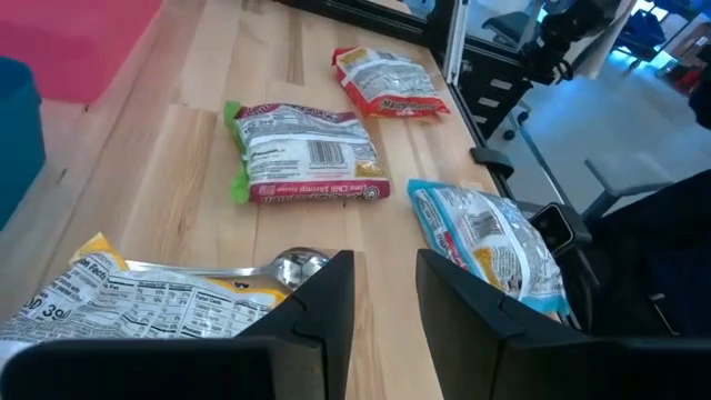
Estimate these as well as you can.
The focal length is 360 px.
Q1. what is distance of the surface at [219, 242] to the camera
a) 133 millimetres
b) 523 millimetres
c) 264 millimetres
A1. c

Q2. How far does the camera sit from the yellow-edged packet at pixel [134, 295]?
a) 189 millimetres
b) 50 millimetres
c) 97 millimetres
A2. a

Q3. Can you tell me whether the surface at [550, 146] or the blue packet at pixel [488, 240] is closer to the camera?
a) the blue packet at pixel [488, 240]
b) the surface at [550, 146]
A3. a

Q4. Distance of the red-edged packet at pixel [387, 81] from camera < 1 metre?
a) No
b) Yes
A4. b

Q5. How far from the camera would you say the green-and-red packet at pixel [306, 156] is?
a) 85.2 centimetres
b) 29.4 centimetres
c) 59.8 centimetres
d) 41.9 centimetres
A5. b

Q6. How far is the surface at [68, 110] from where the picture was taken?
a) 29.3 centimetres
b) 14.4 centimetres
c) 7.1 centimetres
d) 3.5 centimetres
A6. a

